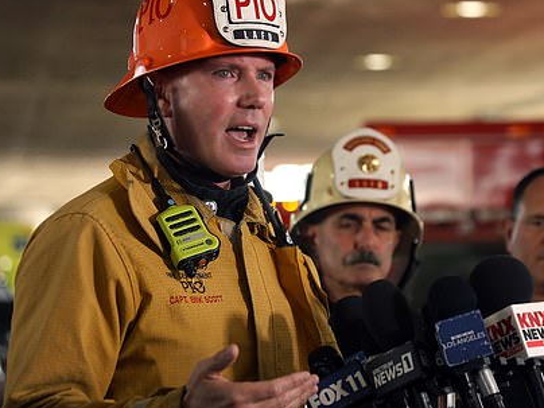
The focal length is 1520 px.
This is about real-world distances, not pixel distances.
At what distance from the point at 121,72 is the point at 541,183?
2047cm

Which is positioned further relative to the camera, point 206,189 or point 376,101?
point 376,101

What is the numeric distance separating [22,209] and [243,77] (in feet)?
227

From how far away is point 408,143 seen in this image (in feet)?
33.7

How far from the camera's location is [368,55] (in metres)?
24.9

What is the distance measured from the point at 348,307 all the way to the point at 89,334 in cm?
81

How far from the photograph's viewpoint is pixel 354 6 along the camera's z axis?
2019cm

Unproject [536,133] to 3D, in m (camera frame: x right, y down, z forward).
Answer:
(1.79, -0.47, 10.25)

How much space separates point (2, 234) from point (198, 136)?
2091 cm

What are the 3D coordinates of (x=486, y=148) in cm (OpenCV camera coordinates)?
(146, -38, 1035)

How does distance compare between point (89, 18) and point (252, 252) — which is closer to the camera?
point (252, 252)

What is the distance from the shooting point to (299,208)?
276 inches

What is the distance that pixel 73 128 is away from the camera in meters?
35.6

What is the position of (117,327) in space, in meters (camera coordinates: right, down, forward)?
(-0.34, 0.27, 3.31)

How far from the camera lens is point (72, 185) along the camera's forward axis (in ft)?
183

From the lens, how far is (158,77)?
3.80 m

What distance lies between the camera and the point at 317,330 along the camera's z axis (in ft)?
12.4

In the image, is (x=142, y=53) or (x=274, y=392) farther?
(x=142, y=53)

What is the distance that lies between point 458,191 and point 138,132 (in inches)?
1060

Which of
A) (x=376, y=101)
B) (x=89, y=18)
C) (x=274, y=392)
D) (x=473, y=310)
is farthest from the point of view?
(x=376, y=101)

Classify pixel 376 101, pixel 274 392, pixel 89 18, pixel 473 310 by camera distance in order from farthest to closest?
1. pixel 376 101
2. pixel 89 18
3. pixel 473 310
4. pixel 274 392

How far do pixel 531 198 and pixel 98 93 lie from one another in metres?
23.0

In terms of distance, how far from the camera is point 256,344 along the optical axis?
3.56m
